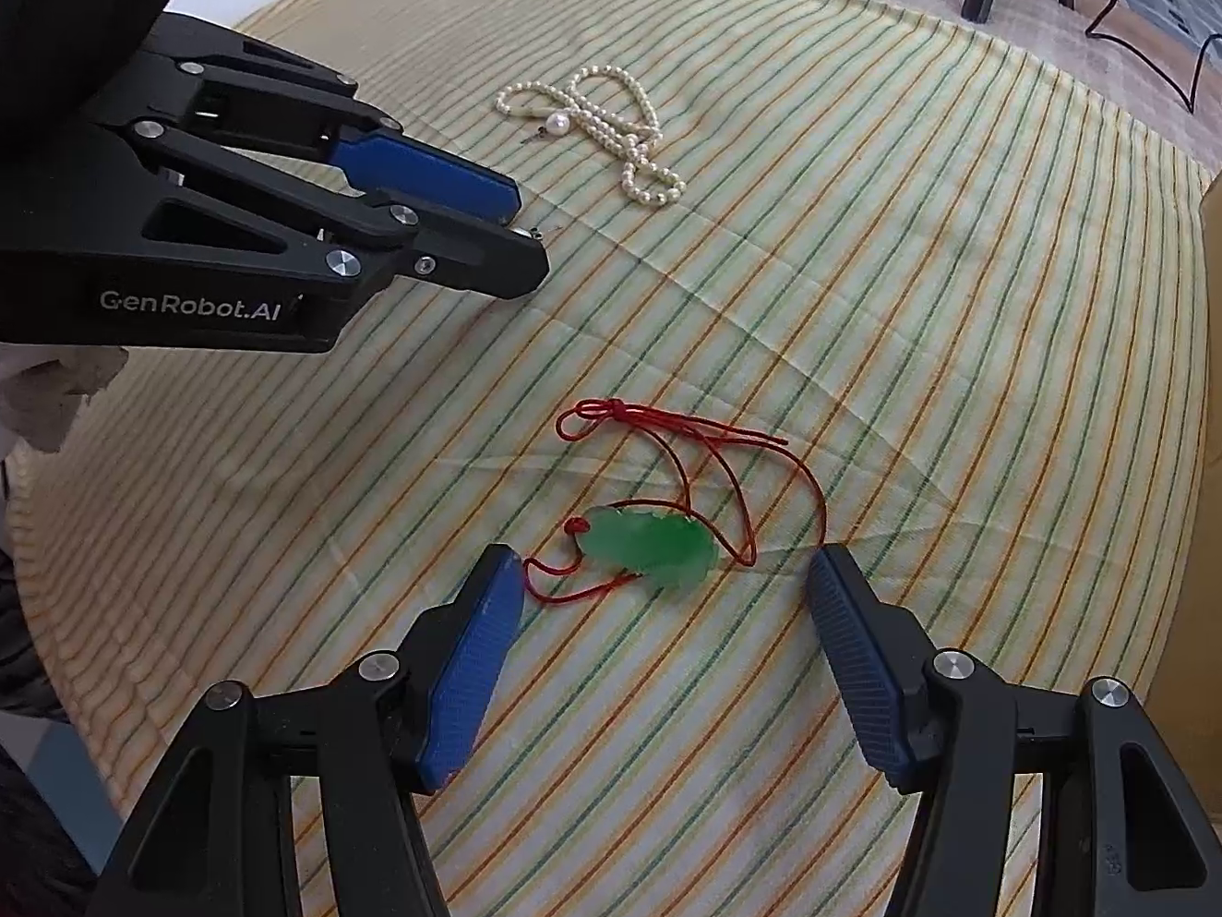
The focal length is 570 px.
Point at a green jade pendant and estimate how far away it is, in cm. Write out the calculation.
Position in the image: (651, 544)
Opposite edges: (574, 543), (718, 559)
Size in pixels = √((718 − 574)² + (559 − 543)²) = 145 px
Physical size ≈ 3.2 cm
Depth = focal length × physical size / size in pixels = 570 × 3.2 / 145 = 12.6 cm
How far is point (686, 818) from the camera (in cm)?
9.7
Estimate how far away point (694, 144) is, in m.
0.177
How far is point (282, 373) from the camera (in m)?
0.151
